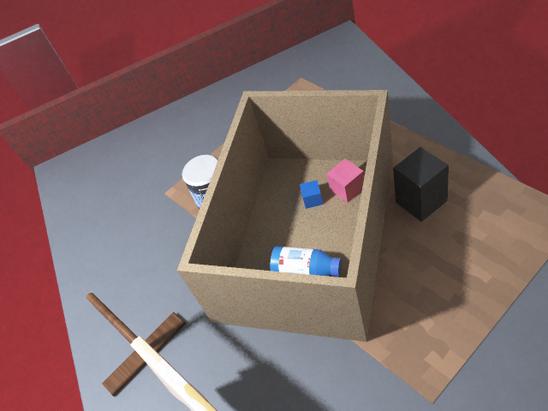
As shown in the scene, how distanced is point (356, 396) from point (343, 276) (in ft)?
0.662

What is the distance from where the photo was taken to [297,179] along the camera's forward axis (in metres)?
1.101

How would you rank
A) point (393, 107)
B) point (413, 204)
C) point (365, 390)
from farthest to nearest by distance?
point (393, 107) → point (413, 204) → point (365, 390)

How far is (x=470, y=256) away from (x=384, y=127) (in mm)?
254

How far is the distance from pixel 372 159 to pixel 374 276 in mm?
193

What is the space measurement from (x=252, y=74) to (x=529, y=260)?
0.746 metres

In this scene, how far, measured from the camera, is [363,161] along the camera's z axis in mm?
1092

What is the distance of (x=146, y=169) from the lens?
1216mm

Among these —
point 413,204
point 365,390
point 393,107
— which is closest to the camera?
point 365,390

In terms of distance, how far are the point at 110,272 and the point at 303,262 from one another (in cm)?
38.7

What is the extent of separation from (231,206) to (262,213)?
108mm

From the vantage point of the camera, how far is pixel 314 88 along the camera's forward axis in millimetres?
1256

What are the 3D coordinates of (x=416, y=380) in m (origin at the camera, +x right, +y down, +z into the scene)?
(0.207, 0.254, 0.821)

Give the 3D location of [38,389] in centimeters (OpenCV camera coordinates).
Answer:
(-80.2, 62.7, 193.5)

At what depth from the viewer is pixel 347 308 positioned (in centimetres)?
79.7

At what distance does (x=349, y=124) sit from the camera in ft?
3.358

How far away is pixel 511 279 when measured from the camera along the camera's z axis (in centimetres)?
88.4

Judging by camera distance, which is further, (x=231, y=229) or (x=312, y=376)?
(x=231, y=229)

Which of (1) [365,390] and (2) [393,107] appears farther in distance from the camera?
(2) [393,107]

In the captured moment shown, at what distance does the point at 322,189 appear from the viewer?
1.072m

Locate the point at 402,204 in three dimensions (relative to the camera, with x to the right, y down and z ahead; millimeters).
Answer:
(227, -2, 1000)

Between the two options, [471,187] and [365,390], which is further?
[471,187]

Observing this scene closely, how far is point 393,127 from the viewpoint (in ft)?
3.721
